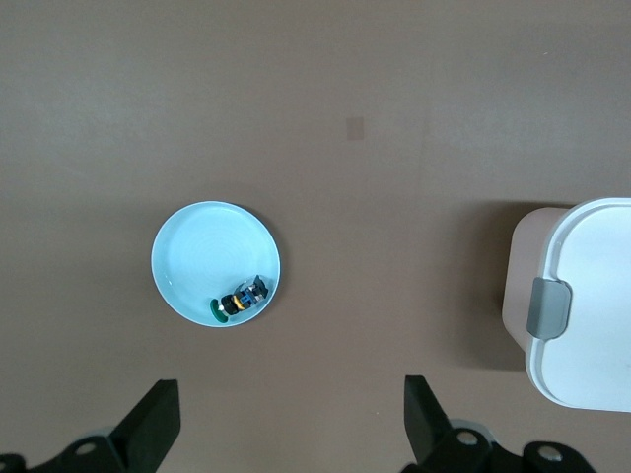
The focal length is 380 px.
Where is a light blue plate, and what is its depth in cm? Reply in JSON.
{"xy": [203, 256], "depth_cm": 55.7}
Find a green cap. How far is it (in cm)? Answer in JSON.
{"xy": [239, 301], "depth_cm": 52.5}
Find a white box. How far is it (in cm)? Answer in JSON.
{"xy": [592, 297], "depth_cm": 38.7}
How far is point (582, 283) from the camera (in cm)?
38.5
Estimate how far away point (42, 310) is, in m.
0.58
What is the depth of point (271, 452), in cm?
61.4
